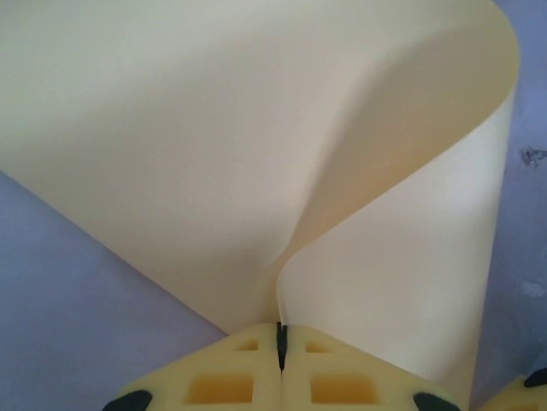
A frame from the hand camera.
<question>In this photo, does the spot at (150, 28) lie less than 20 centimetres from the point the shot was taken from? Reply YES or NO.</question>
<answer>YES</answer>
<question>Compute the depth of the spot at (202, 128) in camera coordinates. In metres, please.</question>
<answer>0.085 metres</answer>
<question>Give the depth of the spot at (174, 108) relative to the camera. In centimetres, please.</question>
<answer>8.2 centimetres</answer>
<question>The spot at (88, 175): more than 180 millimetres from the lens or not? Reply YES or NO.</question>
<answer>NO</answer>
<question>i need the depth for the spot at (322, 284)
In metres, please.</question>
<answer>0.098 metres</answer>
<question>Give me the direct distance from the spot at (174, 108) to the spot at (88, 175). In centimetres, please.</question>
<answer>2.0 centimetres</answer>
